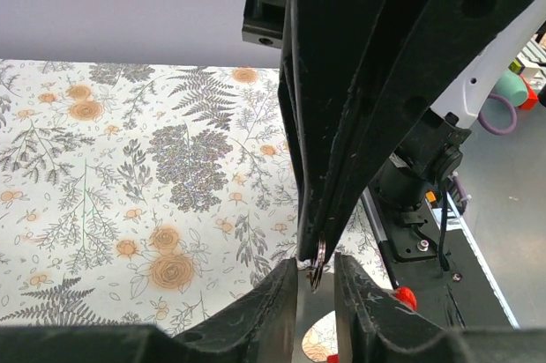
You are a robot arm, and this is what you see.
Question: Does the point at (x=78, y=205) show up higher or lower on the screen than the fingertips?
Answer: In the picture, the point at (x=78, y=205) appears higher than the fingertips.

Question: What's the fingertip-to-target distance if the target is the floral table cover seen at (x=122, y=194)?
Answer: 36.9 centimeters, roughly.

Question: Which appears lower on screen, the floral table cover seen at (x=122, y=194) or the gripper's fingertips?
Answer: The gripper's fingertips are lower in the photo.

